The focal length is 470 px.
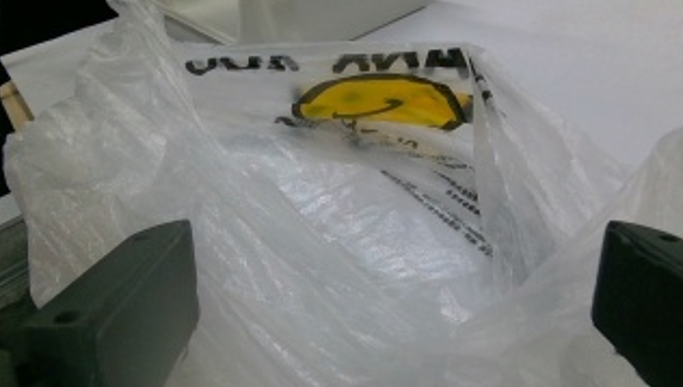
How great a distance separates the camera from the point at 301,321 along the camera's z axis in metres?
0.180

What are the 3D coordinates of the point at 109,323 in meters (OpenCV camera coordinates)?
(-0.031, 0.017, 0.063)

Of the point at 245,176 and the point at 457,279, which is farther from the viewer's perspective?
the point at 245,176

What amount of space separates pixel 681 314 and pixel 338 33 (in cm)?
35.4

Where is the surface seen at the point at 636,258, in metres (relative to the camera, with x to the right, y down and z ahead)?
(0.052, 0.011, 0.081)

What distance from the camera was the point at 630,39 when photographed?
33.2 centimetres

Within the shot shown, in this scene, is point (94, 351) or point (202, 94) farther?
point (202, 94)

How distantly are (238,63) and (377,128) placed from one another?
9.2 centimetres

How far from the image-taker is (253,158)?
0.272 m

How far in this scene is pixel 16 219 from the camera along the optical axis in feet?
4.714

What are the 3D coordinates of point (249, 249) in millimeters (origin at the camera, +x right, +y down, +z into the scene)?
(-41, 25, 210)

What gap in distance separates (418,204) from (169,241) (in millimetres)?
158

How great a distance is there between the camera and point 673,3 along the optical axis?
14.44 inches

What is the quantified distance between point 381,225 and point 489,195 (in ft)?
0.174

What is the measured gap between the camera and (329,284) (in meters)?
0.197

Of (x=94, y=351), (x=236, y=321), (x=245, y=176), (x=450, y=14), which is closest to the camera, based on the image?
(x=94, y=351)

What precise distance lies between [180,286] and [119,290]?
20mm

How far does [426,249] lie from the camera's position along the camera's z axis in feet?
0.673

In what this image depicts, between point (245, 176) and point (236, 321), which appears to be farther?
point (245, 176)

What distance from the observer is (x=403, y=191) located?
0.780ft

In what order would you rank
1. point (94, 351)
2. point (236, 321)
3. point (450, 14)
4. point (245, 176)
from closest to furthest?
point (94, 351)
point (236, 321)
point (245, 176)
point (450, 14)

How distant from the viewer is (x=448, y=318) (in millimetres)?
178

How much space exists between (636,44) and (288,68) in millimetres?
246
